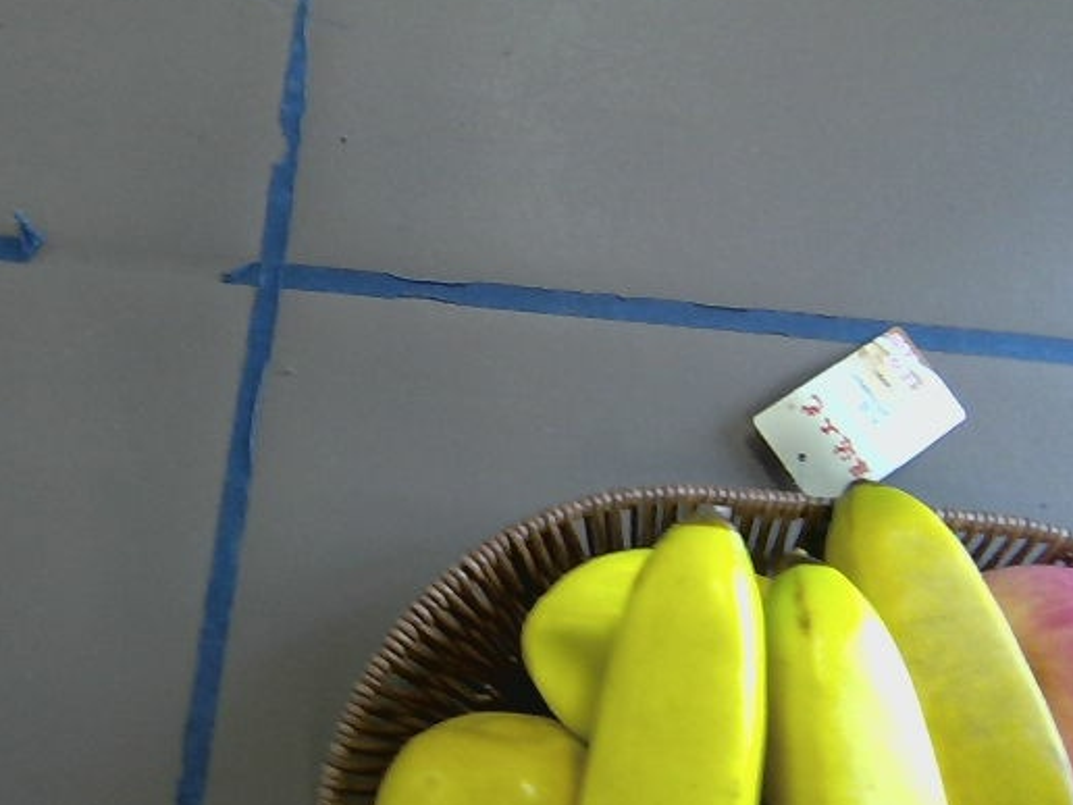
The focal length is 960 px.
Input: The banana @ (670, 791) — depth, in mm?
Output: ~225 mm.
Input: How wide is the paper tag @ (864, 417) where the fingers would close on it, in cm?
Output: ~4.2 cm.
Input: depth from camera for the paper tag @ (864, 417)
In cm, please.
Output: ~34.4 cm.
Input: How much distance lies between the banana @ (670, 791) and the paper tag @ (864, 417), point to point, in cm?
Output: ~18.2 cm.
